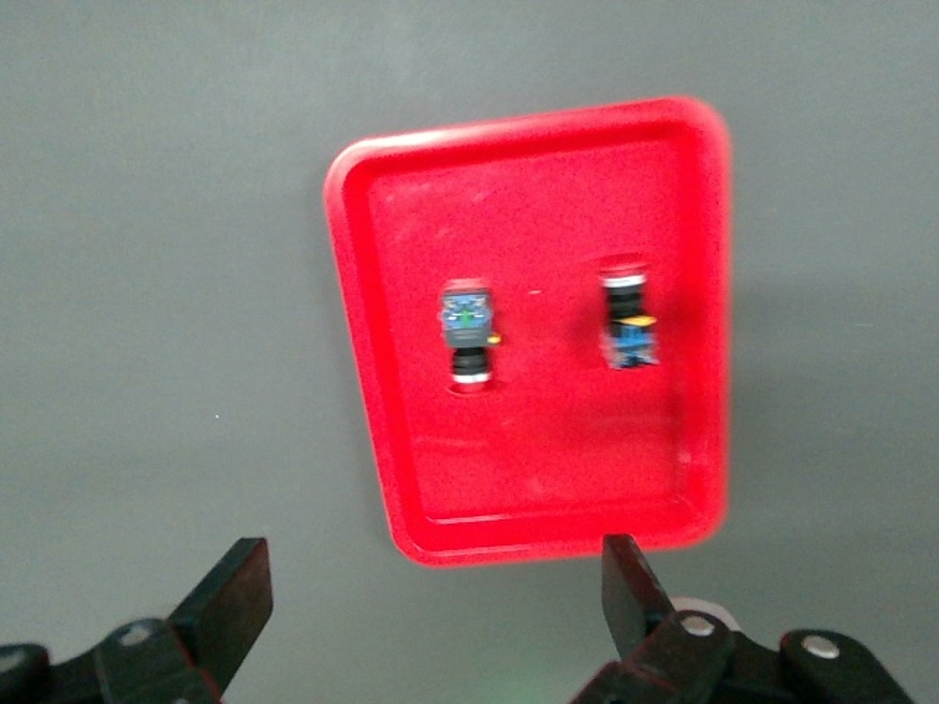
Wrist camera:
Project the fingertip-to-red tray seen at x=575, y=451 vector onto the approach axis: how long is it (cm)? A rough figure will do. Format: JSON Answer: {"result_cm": 29}
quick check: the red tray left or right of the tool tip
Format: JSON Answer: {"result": "right"}
